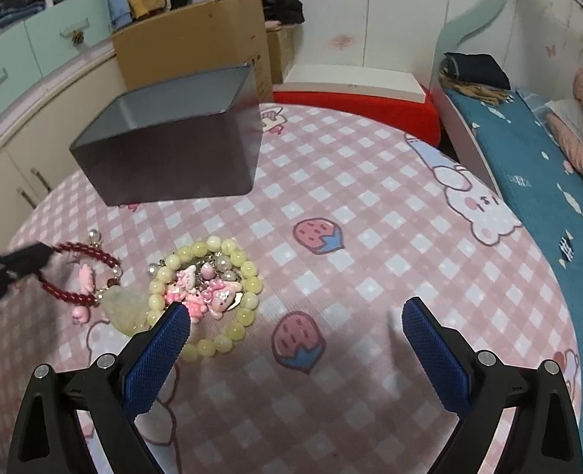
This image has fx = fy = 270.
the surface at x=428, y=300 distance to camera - 5.3 inches
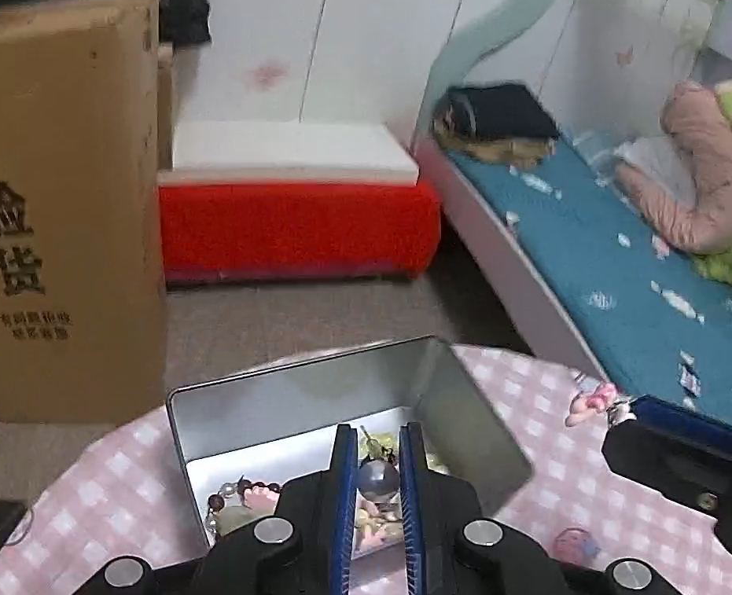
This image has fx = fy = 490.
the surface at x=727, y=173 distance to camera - 42.6 inches
